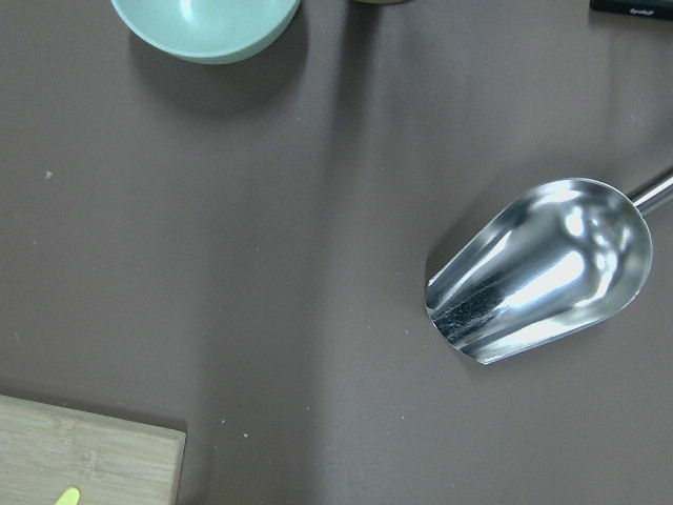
Question: how far is point 197,91 from point 47,196 in real life
Answer: Roughly 14.0 cm in a straight line.

Question: What distance separates point 153,139 from the camera?
Answer: Around 36.8 cm.

Question: Of the two, point 145,29 and point 93,167, which is closest to the camera?
Answer: It's point 145,29.

Question: Give the depth of point 47,196 relative to the camera.
Answer: The depth is 37.2 cm.

